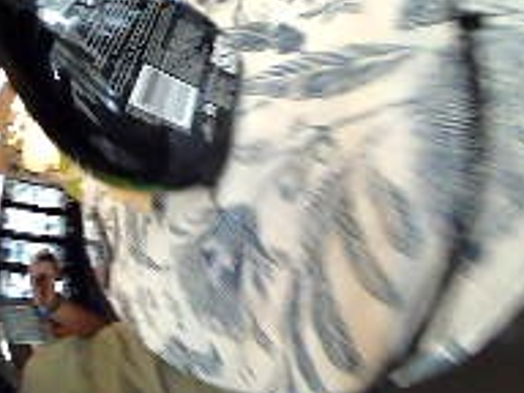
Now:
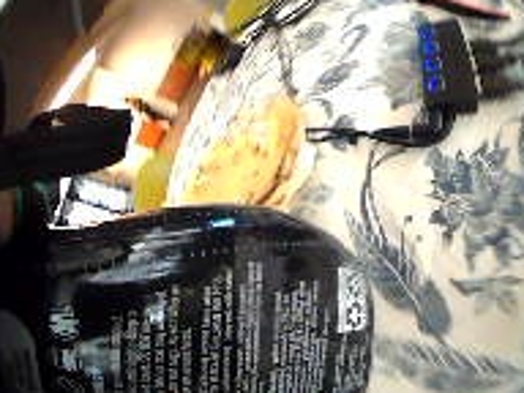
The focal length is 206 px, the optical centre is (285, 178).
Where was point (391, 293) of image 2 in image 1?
[252, 47]
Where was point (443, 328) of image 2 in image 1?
[299, 43]
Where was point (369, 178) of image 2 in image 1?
[240, 1]
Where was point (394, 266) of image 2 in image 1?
[253, 30]
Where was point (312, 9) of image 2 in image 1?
out of view
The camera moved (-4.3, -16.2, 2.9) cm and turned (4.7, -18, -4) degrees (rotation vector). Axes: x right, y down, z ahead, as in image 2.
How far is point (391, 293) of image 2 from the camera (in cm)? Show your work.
Same point in image 1: (252, 47)
Lens distortion: too large to triangulate
Depth ≈ 11.3 cm
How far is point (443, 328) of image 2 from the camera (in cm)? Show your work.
Same point in image 1: (299, 43)
Lens distortion: too large to triangulate
Depth ≈ 8.2 cm
